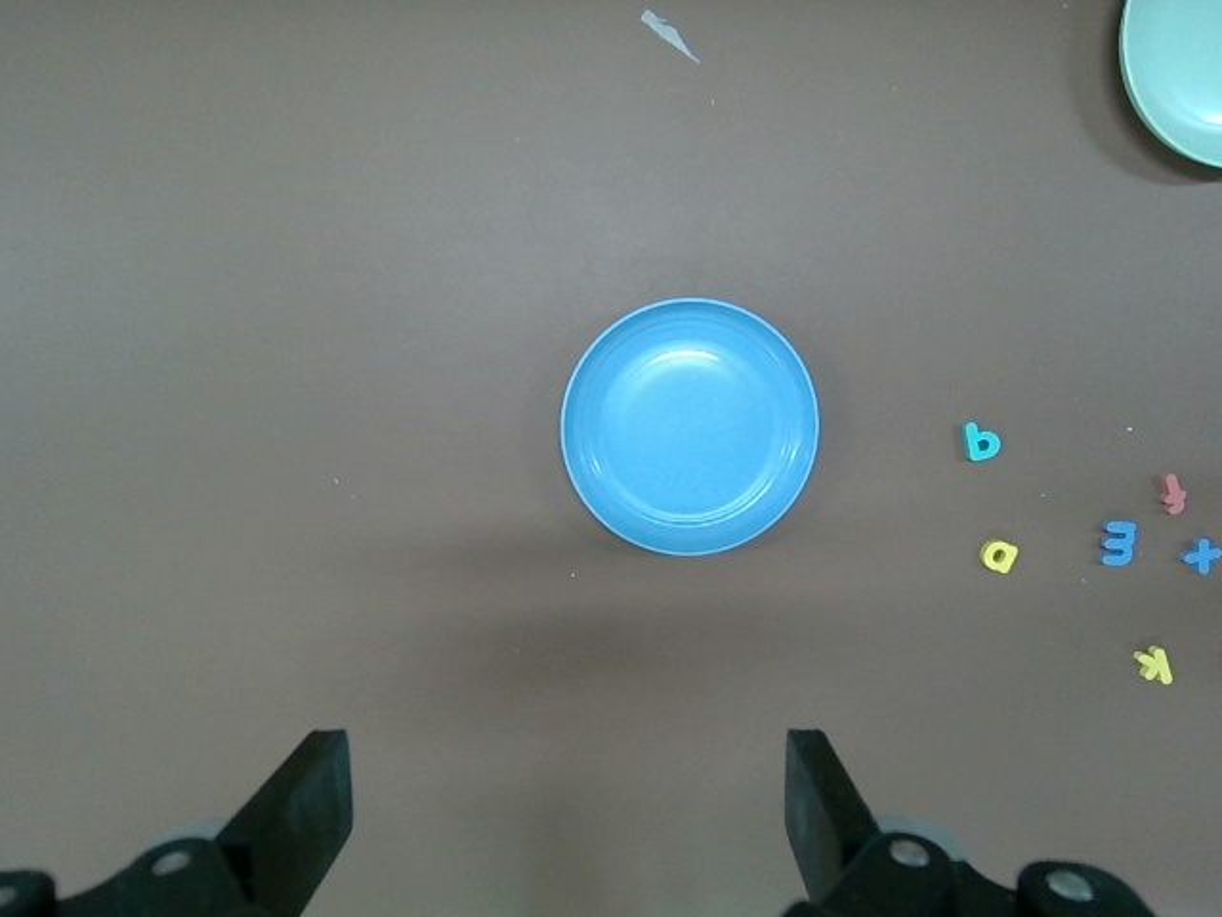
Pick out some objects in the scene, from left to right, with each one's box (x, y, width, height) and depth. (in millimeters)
- blue plate: [561, 298, 258, 258]; 582 mm
- blue plastic letter: [962, 422, 40, 40]; 589 mm
- yellow plastic letter: [980, 541, 40, 34]; 605 mm
- blue plastic letter: [1100, 520, 38, 47]; 598 mm

